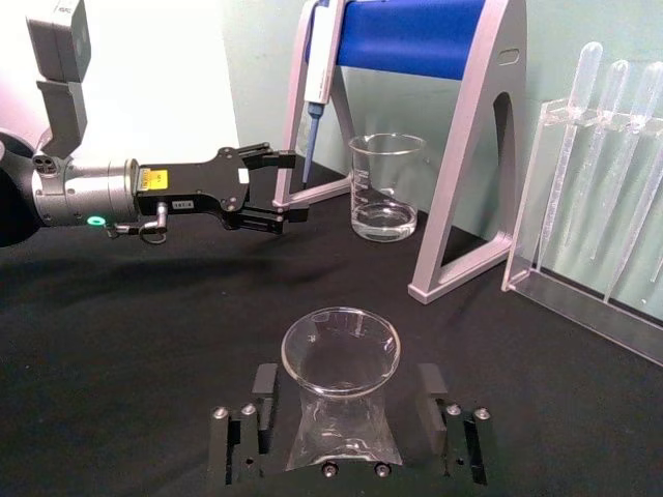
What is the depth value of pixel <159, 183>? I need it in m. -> Approximately 0.351 m
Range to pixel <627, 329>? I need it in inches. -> Approximately 14.0 in
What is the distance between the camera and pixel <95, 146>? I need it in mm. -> Approximately 899 mm
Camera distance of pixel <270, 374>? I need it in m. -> Approximately 0.154 m
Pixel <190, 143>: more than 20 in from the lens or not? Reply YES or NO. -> YES
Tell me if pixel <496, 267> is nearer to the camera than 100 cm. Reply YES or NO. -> YES
